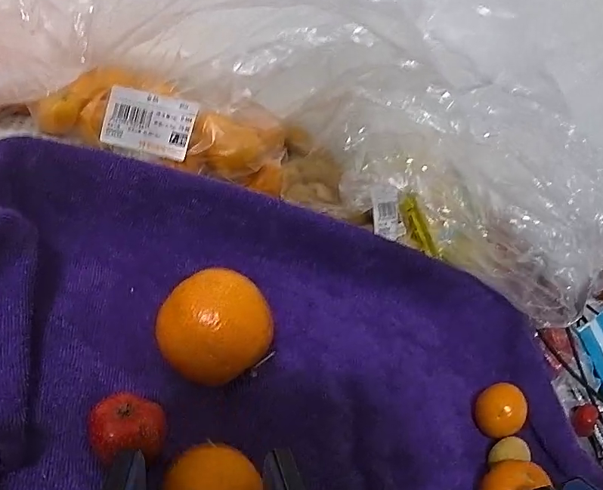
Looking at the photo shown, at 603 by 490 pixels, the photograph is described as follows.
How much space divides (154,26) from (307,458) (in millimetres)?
201

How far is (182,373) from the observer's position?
157mm

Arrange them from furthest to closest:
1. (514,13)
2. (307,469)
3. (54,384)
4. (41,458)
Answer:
(514,13)
(307,469)
(54,384)
(41,458)

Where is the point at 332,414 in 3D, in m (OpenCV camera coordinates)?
(0.015, 0.072, 0.191)

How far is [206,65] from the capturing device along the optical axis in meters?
0.241

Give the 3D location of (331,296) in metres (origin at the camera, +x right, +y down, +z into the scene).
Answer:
(0.017, 0.028, 0.257)

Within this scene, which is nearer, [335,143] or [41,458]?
[41,458]

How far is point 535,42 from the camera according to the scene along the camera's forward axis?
0.226m

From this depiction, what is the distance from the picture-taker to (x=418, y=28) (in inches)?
8.88

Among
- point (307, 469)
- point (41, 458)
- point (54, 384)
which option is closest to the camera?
point (41, 458)

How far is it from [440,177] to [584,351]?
0.238 m

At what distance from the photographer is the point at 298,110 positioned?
0.937 feet

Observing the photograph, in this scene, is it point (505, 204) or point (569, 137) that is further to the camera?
point (505, 204)

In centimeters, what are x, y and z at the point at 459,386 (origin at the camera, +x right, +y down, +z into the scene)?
(9.7, 7.9, 25.9)

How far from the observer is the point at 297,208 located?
24.5 centimetres

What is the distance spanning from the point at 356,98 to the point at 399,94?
1.01 inches

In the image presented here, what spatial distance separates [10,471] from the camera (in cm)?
10.3

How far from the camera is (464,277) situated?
30.2cm

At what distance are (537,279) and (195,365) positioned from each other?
26.2cm

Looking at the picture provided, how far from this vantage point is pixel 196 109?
0.877 ft

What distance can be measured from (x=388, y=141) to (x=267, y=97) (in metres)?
0.076

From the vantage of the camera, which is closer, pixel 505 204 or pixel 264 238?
pixel 264 238

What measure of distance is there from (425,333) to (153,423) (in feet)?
0.651
